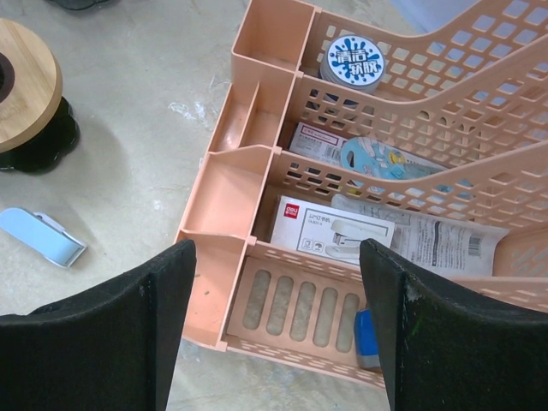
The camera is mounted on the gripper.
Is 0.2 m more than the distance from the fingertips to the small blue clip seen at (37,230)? No.
